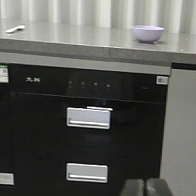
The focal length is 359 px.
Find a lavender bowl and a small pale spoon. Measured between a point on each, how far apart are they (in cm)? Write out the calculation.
Lavender bowl: pixel (146, 33), depth ≈ 139.4 cm
Small pale spoon: pixel (14, 29), depth ≈ 145.3 cm
Difference across the image ≈ 53.2 cm
Depth difference = 145.3 - 139.4 = 5.9 cm
Distance = sqrt(difference across the image^2 + depth difference^2) = sqrt(53.2^2 + 5.9^2) = 53.5 cm
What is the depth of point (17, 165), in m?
1.458
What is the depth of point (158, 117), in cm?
138.7
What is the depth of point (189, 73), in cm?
132.2
